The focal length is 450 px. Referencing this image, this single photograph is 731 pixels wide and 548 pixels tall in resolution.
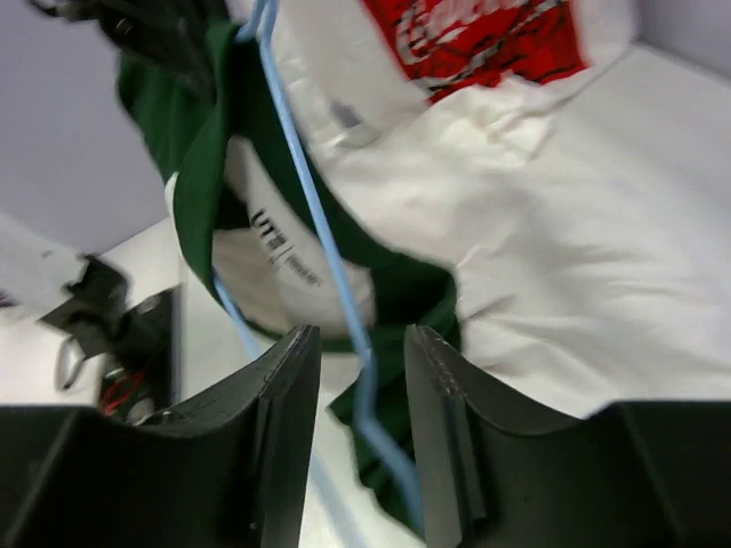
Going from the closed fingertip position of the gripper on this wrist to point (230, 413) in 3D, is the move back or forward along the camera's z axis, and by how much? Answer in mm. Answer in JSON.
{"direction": "back", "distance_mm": 76}

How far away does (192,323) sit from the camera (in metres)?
0.59

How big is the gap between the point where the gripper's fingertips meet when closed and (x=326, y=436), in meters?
0.30

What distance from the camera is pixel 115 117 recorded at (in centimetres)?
64.3

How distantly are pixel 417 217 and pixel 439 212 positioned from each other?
0.088ft

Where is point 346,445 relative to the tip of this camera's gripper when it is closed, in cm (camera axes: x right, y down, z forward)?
(-1.3, 13.4, 25.1)

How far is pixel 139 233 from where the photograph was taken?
0.79 m

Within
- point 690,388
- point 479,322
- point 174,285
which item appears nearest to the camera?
point 690,388

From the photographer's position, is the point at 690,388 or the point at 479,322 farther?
the point at 479,322

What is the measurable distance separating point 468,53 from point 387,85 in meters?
0.12

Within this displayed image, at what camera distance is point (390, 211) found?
1.879ft

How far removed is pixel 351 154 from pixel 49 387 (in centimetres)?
54.5

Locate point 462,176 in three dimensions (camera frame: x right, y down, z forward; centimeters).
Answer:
(12.3, -11.8, 55.2)

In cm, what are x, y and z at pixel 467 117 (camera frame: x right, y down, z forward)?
(13.9, -20.3, 58.6)

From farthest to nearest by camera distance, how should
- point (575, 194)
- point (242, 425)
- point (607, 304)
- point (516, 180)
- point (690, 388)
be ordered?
1. point (516, 180)
2. point (575, 194)
3. point (607, 304)
4. point (690, 388)
5. point (242, 425)

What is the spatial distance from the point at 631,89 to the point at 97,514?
654 mm

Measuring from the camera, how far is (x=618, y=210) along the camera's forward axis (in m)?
0.44

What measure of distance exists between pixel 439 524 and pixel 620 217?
1.403ft

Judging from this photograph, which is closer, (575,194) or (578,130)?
(575,194)

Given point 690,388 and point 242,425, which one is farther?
point 690,388

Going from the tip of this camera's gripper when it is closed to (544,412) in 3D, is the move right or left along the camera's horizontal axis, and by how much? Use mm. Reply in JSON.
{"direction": "right", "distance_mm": 30}

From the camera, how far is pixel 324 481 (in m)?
0.39

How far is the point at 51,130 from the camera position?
0.63m

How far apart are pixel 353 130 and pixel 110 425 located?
26.97 inches

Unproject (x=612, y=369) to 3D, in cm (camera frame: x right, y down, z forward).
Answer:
(19.8, 7.7, 35.2)

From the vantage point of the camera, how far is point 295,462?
10.4 cm

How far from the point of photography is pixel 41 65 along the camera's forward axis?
57.0cm
